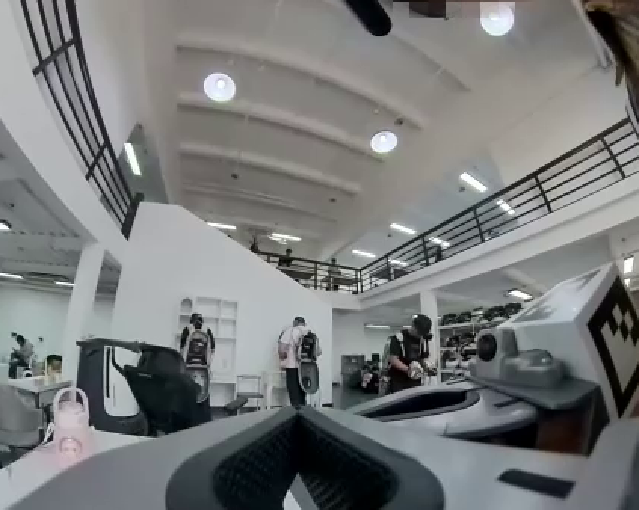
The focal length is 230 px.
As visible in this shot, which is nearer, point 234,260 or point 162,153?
point 234,260

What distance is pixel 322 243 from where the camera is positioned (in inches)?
338.08

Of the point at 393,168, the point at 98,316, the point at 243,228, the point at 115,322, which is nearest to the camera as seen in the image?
the point at 115,322

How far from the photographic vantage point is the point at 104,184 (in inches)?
100.88

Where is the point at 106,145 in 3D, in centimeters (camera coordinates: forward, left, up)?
(230.3, 282.1, 167.0)

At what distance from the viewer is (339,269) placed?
20.866 feet

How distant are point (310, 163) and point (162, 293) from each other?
4950mm

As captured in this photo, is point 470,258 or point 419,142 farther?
point 419,142

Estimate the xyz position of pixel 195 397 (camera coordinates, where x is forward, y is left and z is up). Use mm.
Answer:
(874, 606, -687)

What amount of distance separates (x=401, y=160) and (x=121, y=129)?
19.783 ft

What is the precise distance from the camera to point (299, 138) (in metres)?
5.559

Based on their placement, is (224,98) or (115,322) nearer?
(115,322)

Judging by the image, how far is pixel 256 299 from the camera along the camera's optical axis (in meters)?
3.745

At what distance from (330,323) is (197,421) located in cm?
358.1

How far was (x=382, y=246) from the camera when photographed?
8.238 m

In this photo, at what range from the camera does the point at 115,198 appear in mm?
2880

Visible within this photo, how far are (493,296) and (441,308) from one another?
53.97 inches

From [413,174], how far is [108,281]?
7.777 m

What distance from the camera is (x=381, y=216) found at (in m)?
6.584

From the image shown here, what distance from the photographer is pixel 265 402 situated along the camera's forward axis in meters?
2.911

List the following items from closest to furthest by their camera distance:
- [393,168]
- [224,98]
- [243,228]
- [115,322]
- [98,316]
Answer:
[115,322] < [224,98] < [98,316] < [393,168] < [243,228]

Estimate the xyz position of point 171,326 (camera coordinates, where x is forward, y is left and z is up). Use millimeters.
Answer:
(2904, 2243, -1027)

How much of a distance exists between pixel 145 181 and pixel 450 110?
729.1 cm
